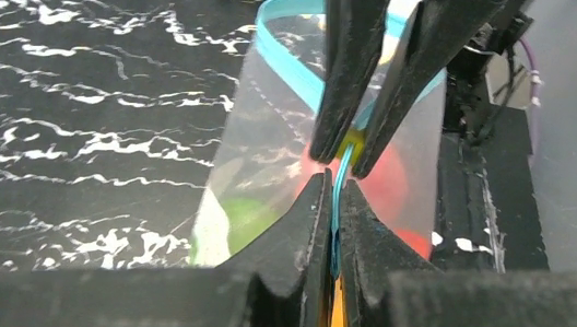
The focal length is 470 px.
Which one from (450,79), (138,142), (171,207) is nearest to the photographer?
(171,207)

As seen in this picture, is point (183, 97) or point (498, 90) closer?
point (183, 97)

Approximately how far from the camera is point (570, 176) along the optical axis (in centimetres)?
50.0

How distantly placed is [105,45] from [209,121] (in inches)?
6.10

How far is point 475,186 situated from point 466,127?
69 mm

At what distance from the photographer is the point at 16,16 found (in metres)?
0.552

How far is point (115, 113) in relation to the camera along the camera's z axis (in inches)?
19.62

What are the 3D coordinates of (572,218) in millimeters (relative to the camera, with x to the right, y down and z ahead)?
(301, 59, 474)

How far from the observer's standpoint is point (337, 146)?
16.0 cm

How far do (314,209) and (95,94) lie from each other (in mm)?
451

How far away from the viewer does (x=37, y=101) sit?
1.637 feet

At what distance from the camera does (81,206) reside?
448 millimetres

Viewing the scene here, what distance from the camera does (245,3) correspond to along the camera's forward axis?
23.26 inches

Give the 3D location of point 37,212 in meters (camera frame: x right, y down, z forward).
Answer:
(-0.218, 0.042, 0.442)

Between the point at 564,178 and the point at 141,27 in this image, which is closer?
the point at 564,178

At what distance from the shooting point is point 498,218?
465mm

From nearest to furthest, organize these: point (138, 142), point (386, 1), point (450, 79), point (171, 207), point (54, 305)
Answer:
point (54, 305), point (386, 1), point (171, 207), point (138, 142), point (450, 79)

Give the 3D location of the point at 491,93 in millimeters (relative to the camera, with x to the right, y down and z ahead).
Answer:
(248, -85, 549)

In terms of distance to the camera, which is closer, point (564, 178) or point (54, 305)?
point (54, 305)

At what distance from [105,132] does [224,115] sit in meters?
0.117

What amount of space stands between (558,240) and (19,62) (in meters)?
0.591

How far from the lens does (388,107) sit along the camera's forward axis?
5.80 inches

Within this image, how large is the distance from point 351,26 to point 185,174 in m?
0.358
